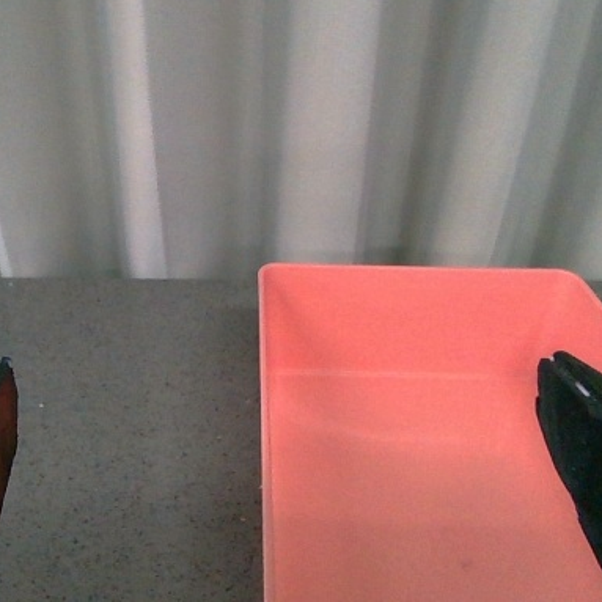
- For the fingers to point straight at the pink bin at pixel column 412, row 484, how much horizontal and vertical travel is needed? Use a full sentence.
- Pointing the fingers straight at the pink bin calls for a shift of 12.8 centimeters right and 29.4 centimeters down.
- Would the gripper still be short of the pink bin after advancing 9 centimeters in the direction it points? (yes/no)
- yes
